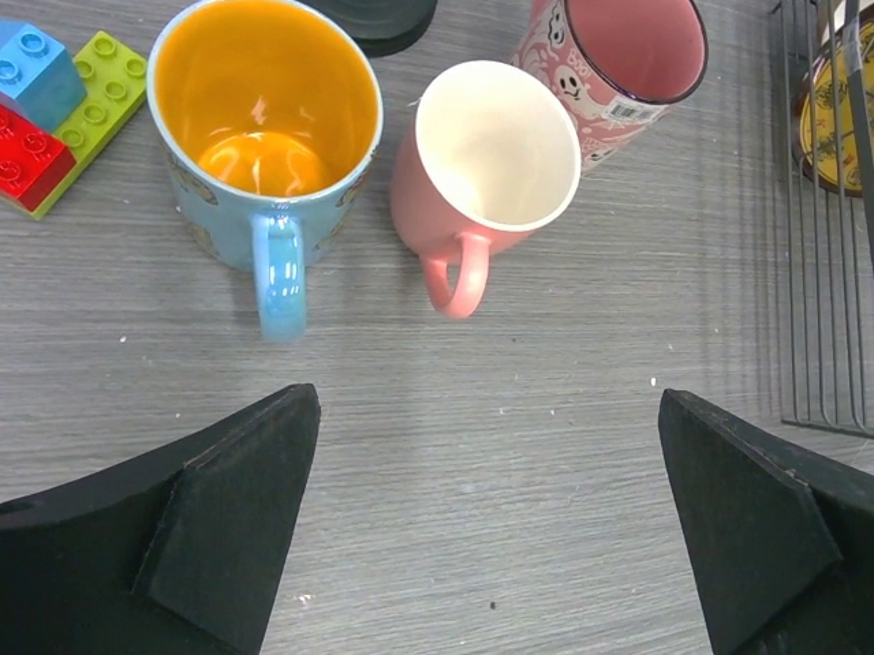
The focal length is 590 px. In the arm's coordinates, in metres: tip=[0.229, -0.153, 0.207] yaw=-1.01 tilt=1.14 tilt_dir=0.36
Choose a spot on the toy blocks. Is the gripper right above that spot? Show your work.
Toy blocks: pixel (14, 103)
Spot straight below the gripper: (351, 434)
Gap right in the picture ≈ -0.154 m
Gap up in the picture ≈ 0.131 m
Picture right, in the arm's axes = (cos(yaw), sin(yaw)) = (cos(-1.01), sin(-1.01)) = (0.532, -0.847)
Picture up, in the arm's axes = (-sin(yaw), cos(yaw)) = (0.847, 0.532)
Move = gap right * picture right + gap up * picture up = -0.154 * (0.532, -0.847) + 0.131 * (0.847, 0.532) = (0.029, 0.200) m
Goal = tip + move = (0.229, -0.153) + (0.029, 0.200) = (0.258, 0.047) m
Length of the move = sqrt(0.029^2 + 0.200^2) = 0.202 m
Lined up (within 0.02 m)? 0.202 >= 0.02, so no
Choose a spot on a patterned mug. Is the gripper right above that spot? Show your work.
Patterned mug: pixel (615, 55)
Spot straight below the gripper: (351, 434)
Gap right in the picture ≈ 0.118 m
Gap up in the picture ≈ 0.206 m
Picture right, in the arm's axes = (cos(yaw), sin(yaw)) = (cos(-1.01), sin(-1.01)) = (0.532, -0.847)
Picture up, in the arm's axes = (-sin(yaw), cos(yaw)) = (0.847, 0.532)
Move = gap right * picture right + gap up * picture up = 0.118 * (0.532, -0.847) + 0.206 * (0.847, 0.532) = (0.237, 0.010) m
Goal = tip + move = (0.229, -0.153) + (0.237, 0.010) = (0.466, -0.143) m
Length of the move = sqrt(0.237^2 + 0.010^2) = 0.237 m
Lined up (within 0.02 m)? 0.237 >= 0.02, so no
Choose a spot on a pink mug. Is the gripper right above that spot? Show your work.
Pink mug: pixel (485, 152)
Spot straight below the gripper: (351, 434)
Gap right in the picture ≈ 0.056 m
Gap up in the picture ≈ 0.154 m
Picture right, in the arm's axes = (cos(yaw), sin(yaw)) = (cos(-1.01), sin(-1.01)) = (0.532, -0.847)
Picture up, in the arm's axes = (-sin(yaw), cos(yaw)) = (0.847, 0.532)
Move = gap right * picture right + gap up * picture up = 0.056 * (0.532, -0.847) + 0.154 * (0.847, 0.532) = (0.160, 0.034) m
Goal = tip + move = (0.229, -0.153) + (0.160, 0.034) = (0.389, -0.119) m
Length of the move = sqrt(0.160^2 + 0.034^2) = 0.164 m
Lined up (within 0.02 m)? 0.164 >= 0.02, so no
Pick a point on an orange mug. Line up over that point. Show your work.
Orange mug: pixel (266, 137)
Spot straight below the gripper: (351, 434)
Gap right in the picture ≈ -0.056 m
Gap up in the picture ≈ 0.157 m
Picture right, in the arm's axes = (cos(yaw), sin(yaw)) = (cos(-1.01), sin(-1.01)) = (0.532, -0.847)
Picture up, in the arm's axes = (-sin(yaw), cos(yaw)) = (0.847, 0.532)
Move = gap right * picture right + gap up * picture up = -0.056 * (0.532, -0.847) + 0.157 * (0.847, 0.532) = (0.103, 0.131) m
Goal = tip + move = (0.229, -0.153) + (0.103, 0.131) = (0.332, -0.022) m
Length of the move = sqrt(0.103^2 + 0.131^2) = 0.167 m
Lined up already (within 0.02 m)? 0.167 >= 0.02, so no
